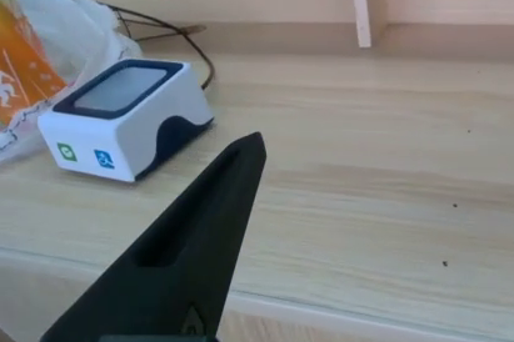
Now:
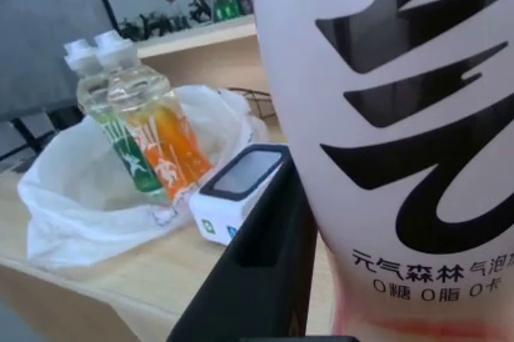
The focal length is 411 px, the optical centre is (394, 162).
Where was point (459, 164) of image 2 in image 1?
moved
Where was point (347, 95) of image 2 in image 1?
moved
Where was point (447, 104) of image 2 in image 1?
moved
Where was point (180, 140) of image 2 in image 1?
[19, 45]
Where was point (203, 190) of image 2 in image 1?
[58, 107]
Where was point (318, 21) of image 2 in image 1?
moved
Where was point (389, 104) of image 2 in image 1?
moved
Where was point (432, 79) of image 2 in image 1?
moved
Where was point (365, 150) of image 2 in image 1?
moved
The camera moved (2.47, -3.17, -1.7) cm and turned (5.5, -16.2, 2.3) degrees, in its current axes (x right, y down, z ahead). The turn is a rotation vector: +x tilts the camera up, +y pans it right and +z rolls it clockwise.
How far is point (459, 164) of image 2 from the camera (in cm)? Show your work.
Same point in image 1: it moved, so can't triangulate
Depth ≈ 7.0 cm
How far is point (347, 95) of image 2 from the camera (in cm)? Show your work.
Same point in image 1: it moved, so can't triangulate
Depth ≈ 6.7 cm
